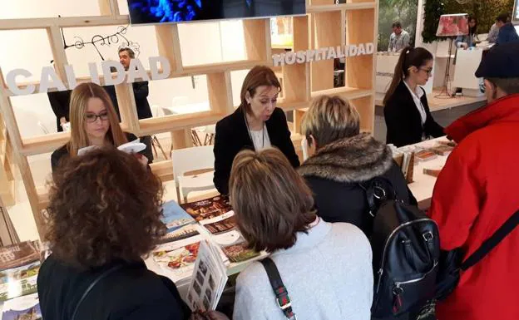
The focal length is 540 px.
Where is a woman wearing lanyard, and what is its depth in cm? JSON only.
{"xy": [251, 125], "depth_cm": 256.7}
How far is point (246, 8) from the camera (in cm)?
311.6
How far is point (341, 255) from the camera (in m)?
1.476
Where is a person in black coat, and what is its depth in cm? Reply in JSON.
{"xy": [346, 164], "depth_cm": 172.3}
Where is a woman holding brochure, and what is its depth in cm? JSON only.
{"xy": [92, 124], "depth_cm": 234.6}
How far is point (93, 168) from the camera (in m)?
1.340
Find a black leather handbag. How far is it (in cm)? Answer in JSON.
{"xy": [459, 265], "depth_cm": 180.0}
